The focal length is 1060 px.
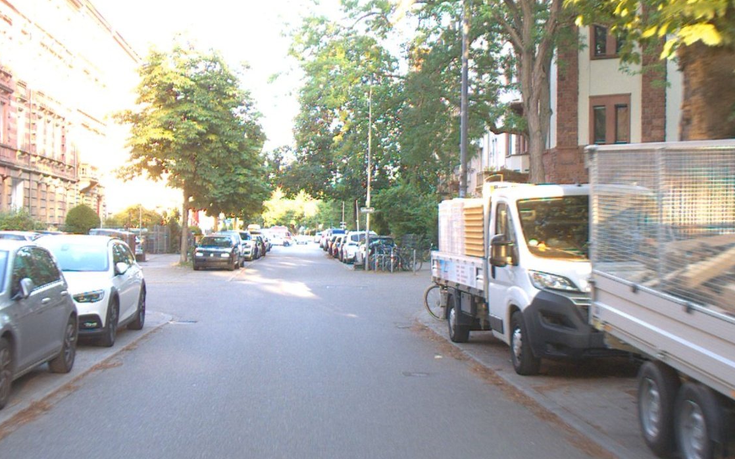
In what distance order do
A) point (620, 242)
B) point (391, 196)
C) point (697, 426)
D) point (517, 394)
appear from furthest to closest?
point (391, 196) > point (517, 394) > point (620, 242) > point (697, 426)

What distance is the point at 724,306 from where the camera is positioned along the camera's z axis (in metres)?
6.44

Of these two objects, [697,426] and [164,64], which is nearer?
[697,426]

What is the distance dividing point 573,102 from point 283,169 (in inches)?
1104

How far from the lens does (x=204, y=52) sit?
47.7 m

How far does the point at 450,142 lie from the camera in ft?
148

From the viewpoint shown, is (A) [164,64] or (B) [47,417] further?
(A) [164,64]

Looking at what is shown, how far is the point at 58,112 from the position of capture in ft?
206

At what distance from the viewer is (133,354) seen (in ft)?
46.3

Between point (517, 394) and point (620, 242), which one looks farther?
point (517, 394)

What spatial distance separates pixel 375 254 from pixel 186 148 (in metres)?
9.51

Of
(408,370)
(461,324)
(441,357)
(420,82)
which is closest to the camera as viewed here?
(408,370)

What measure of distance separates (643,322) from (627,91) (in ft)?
140

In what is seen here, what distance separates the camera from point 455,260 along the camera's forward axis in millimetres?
16132

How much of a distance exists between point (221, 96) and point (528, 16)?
45.5 ft

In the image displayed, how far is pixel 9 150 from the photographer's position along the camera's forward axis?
53023 mm

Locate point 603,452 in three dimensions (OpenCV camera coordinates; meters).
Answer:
(1.73, 1.56, 7.88)

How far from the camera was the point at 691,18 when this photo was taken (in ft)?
31.1

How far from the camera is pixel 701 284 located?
687 cm

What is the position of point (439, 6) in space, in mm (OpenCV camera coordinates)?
(2745, -8065, 40480)

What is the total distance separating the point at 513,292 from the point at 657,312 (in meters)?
5.12

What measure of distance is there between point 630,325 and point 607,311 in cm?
65

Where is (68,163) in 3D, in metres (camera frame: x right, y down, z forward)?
(-19.19, -4.07, 67.55)
